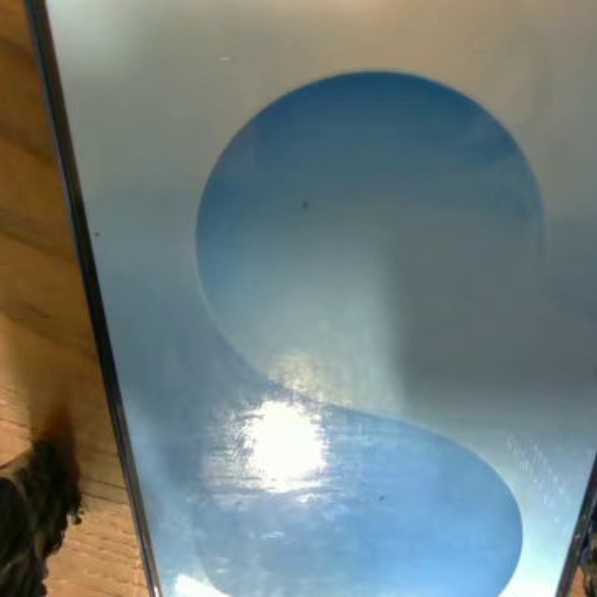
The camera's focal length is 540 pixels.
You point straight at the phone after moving 0.008 m right and 0.056 m up.
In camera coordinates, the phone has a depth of 0.072 m.
